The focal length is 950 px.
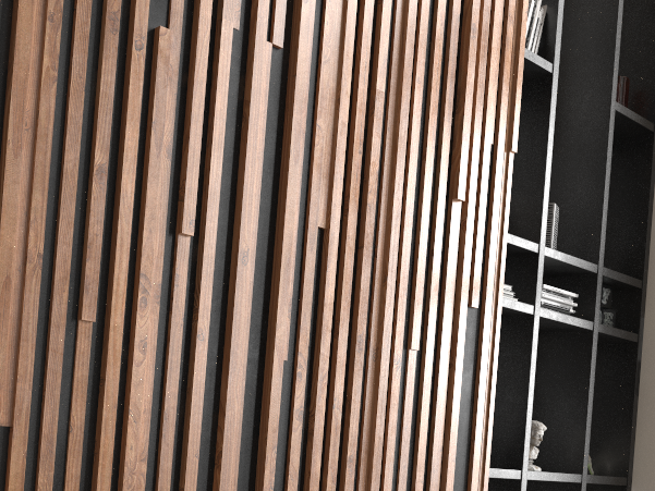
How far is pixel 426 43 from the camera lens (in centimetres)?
372

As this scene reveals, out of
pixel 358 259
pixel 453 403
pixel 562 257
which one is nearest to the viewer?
pixel 358 259

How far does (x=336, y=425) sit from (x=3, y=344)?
1.22 m

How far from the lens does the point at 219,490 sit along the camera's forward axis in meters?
2.80

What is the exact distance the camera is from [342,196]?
3.34 meters

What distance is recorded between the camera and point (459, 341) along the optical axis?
3.68m

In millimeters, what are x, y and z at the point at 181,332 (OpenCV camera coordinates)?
(-429, 253, 2796)

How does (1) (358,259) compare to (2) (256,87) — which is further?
(1) (358,259)

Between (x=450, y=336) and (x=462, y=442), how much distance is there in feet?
1.38

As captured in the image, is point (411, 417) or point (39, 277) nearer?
point (39, 277)

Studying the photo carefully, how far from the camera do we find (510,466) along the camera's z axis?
4255mm

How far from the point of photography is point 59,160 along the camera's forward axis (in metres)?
2.60

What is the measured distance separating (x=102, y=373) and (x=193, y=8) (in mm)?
1120

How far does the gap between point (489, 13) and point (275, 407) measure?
1868 mm

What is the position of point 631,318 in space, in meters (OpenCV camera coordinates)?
(1.59, 0.38, 5.06)

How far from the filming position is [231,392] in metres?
2.88

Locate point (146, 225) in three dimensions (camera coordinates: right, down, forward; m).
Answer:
(-0.51, -0.05, 2.74)

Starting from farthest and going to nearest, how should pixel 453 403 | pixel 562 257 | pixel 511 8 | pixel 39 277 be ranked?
pixel 562 257, pixel 511 8, pixel 453 403, pixel 39 277

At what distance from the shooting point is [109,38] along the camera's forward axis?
2.73 metres

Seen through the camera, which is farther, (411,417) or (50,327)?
(411,417)

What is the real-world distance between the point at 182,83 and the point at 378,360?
1150mm

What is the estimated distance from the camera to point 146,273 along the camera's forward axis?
8.93 ft

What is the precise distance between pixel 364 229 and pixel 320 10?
2.36 feet
